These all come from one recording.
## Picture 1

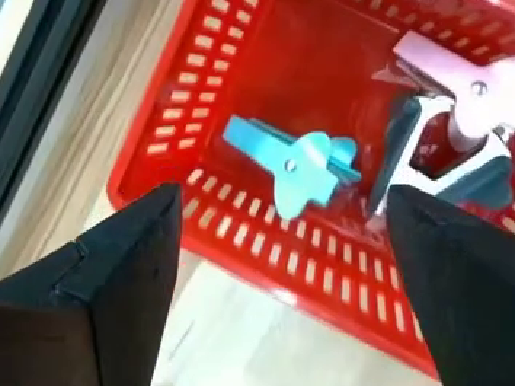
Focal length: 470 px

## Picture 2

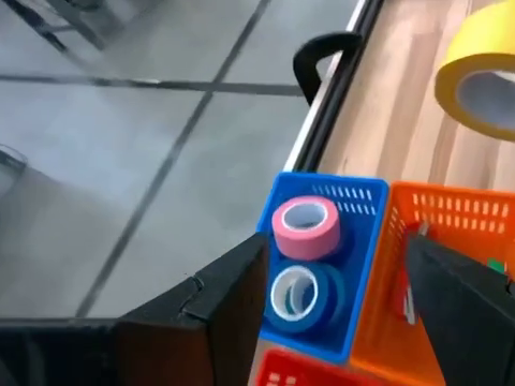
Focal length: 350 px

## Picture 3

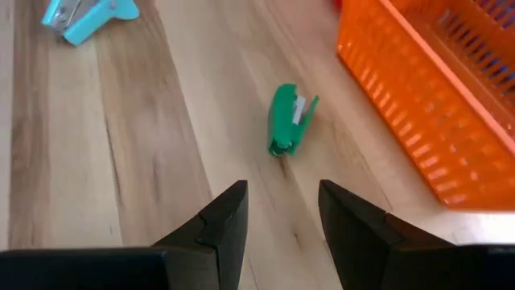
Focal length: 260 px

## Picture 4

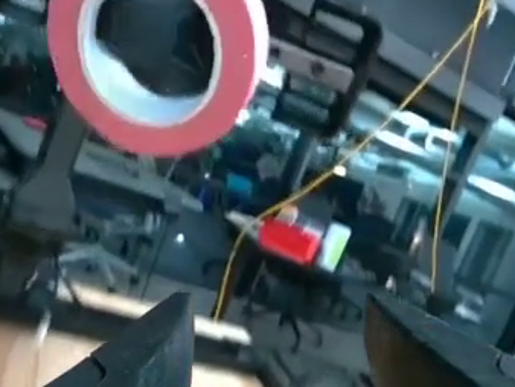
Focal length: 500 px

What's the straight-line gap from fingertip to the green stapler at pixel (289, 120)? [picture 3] Distance from the fingertips to the green stapler at pixel (289, 120): 4.2 cm.
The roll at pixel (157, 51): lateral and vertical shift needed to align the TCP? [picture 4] You point straight at the roll at pixel (157, 51) after moving 3.7 cm left and 5.3 cm up.
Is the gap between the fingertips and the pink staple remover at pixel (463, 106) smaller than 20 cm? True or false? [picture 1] True.
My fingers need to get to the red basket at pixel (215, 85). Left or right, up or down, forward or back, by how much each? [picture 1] Using the gripper's own axes, the move from the fingertips to the red basket at pixel (215, 85) is 2.3 cm left, 0.8 cm up and 9.1 cm forward.
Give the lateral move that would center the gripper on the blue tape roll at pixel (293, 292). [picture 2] Relative to the jaws, the side-to-side position of the blue tape roll at pixel (293, 292) is 2.4 cm left.
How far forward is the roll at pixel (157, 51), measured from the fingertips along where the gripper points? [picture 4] The forward offset of the roll at pixel (157, 51) from the gripper's fingertips along the gripper's axis is 7.0 cm.
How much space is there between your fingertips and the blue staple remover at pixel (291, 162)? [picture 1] The blue staple remover at pixel (291, 162) lies roughly 5.8 cm from the fingertips.
